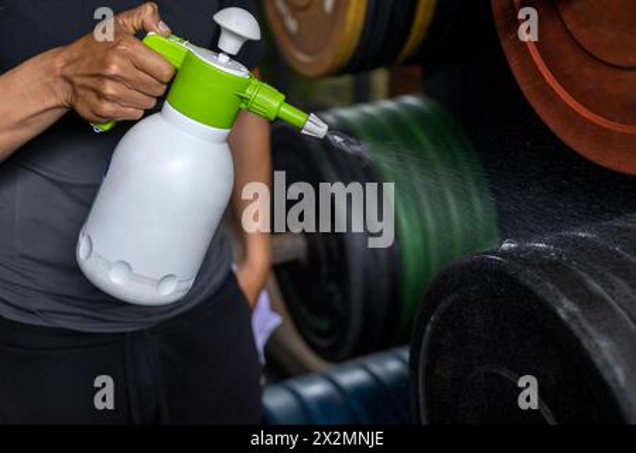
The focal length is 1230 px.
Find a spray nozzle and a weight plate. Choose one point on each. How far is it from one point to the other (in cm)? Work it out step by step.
Spray nozzle: pixel (281, 109), depth ~ 128.5 cm
Weight plate: pixel (324, 264), depth ~ 221.0 cm
Gap across the image ~ 19.6 cm
Depth gap = 221.0 - 128.5 = 92.5 cm
Straight-line distance = sqrt(gap across the image**2 + depth gap**2) = sqrt(19.6**2 + 92.5**2) = 94.6 cm
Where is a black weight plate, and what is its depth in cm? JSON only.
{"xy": [372, 255], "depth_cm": 210.0}
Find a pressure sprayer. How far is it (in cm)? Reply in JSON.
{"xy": [178, 171], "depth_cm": 127.4}
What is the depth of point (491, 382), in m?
1.341
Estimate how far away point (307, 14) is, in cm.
211.4
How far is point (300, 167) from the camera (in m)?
2.214
